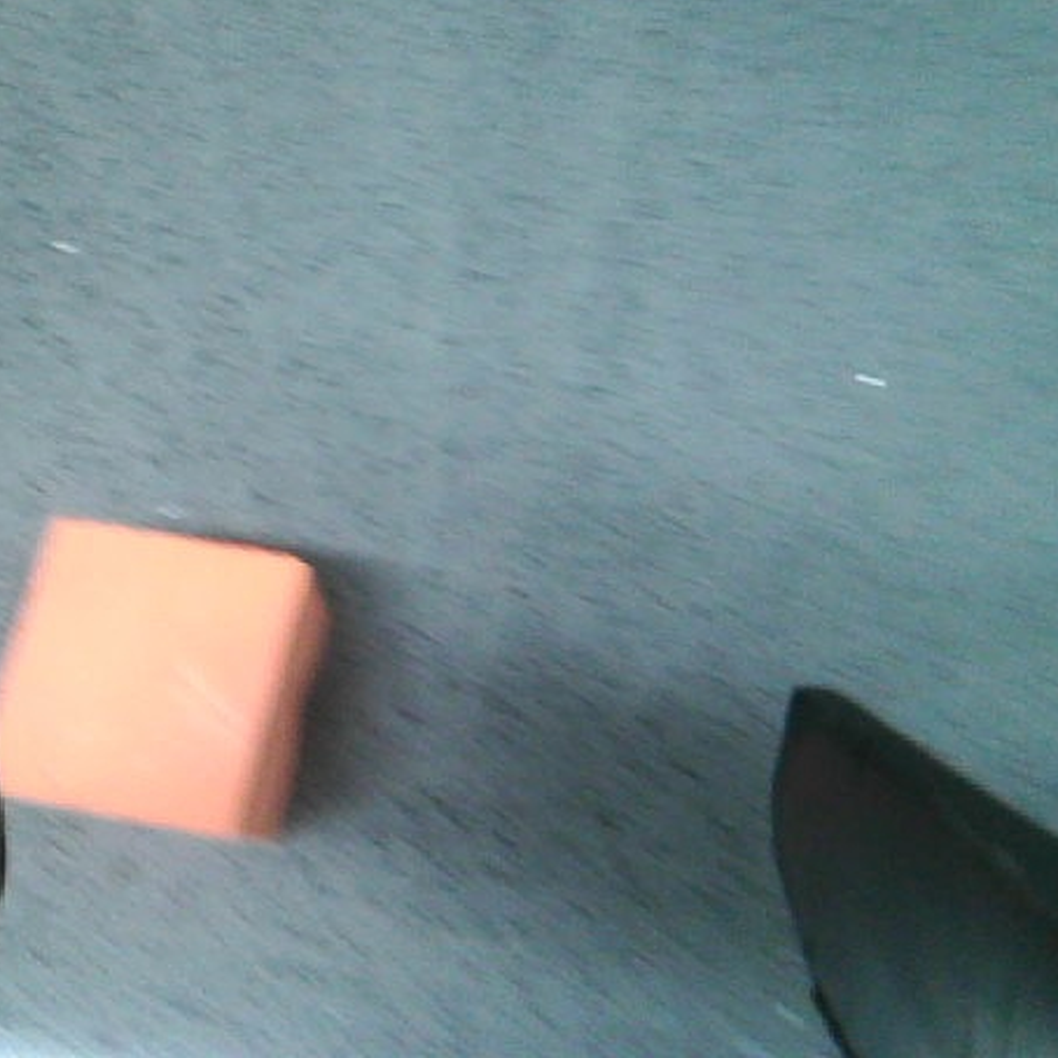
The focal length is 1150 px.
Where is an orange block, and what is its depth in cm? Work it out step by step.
Location: (162, 659)
Opposite edges: (129, 818), (185, 539)
Apparent span = sqrt((185 - 129)^2 + (818 - 539)^2) = 285 px
True span: about 6.1 cm
Distance from the camera = focal length * true span / apparent span = 1150 * 6.1 / 285 = 24.6 cm
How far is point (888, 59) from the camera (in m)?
0.38
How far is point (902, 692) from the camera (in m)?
0.31
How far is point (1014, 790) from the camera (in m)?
0.30
